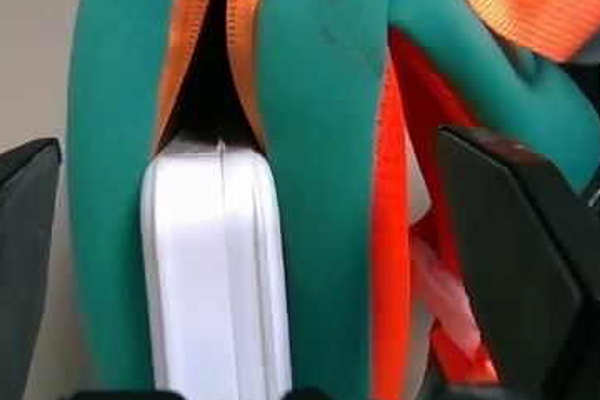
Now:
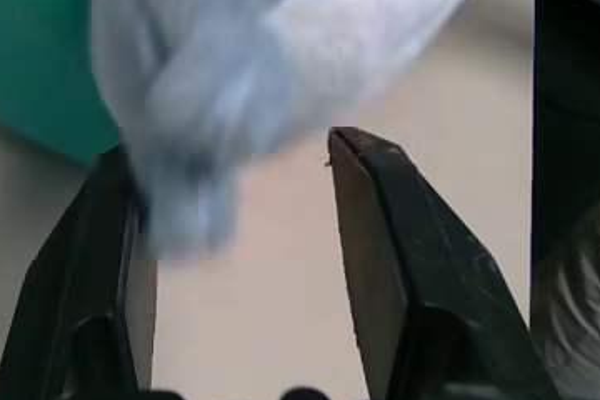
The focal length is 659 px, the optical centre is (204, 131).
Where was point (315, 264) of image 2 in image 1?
out of view
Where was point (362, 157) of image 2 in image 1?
on the gripper
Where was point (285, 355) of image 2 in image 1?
out of view
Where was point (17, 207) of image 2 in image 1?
out of view
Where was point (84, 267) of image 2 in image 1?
on the gripper
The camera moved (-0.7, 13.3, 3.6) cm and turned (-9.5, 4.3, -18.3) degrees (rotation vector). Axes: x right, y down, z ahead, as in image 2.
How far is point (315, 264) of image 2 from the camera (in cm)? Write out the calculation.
In image 1: out of view, so can't triangulate
Depth by eye ≈ 24.6 cm
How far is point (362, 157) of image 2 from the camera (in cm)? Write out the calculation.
In image 1: it moves with the camera, so can't triangulate
Depth by eye ≈ 11.0 cm
